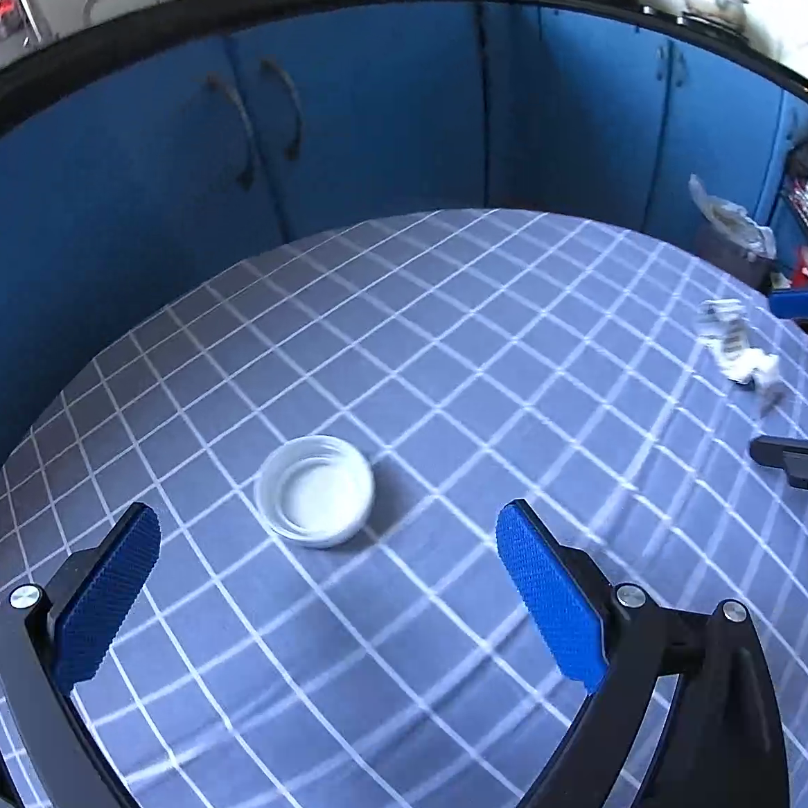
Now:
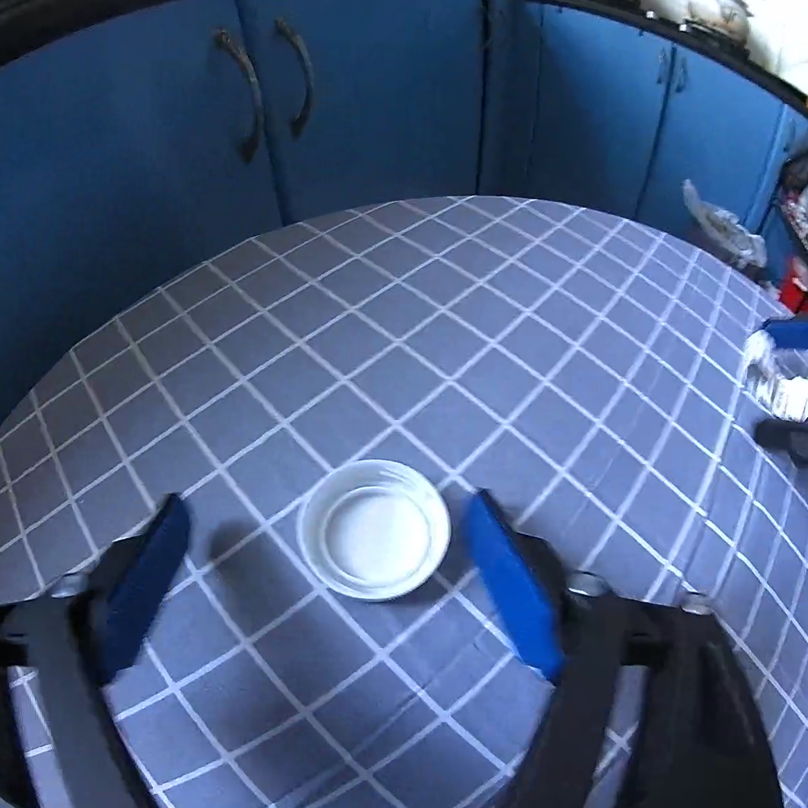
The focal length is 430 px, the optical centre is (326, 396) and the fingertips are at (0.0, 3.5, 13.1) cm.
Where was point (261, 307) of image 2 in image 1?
[246, 320]
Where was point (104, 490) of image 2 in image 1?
[115, 469]
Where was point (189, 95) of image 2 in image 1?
[185, 136]
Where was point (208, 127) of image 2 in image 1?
[206, 162]
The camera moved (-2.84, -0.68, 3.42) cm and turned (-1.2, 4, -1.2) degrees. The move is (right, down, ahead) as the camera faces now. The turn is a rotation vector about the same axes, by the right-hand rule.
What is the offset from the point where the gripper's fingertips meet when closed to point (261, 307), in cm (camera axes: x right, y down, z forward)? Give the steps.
Same point in image 1: (246, 320)
Lens distortion: small
With the camera's turn undone = (246, 320) rotated by (1.2, -4, 1.2) degrees = (216, 307)
Shift in x = 216 - 261 = -45 px
Pixels from centre = 216 - 326 = -110 px
Depth = (focal length × move right - pixels from centre × move ahead) / shift = (430 × (-2.84) - (-110) × 3.42) / (-45) = (-1221.2 - (-376.2)) / (-45) = -845 / (-45) = 18.8 cm
Right of the camera = (x - centre x) × depth / focal length = (261 - 326) × 18.8 / 430 = -2.8 cm
Down from the camera = (y - centre y) × depth / focal length = (307 - 396) × 18.8 / 430 = -3.9 cm
Offset = (right, down, depth) - fingertips = (-2.8, -3.9, 18.8) - (0.0, 3.5, 13.1) = (-2.8, -7.4, 5.7) cm
Between the fingers? no
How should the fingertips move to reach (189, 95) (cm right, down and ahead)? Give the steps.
Same point in image 1: (185, 136)
Lens distortion: too large to triangulate
Depth by eye ≈ 22.0 cm
Right of the camera ≈ -9.0 cm
Down from the camera ≈ -19.8 cm
Offset = (right, down, depth) - fingertips = (-9.0, -19.8, 22.0) - (0.0, 3.5, 13.1) = (-9.0, -23.3, 8.9) cm
Between the fingers? no
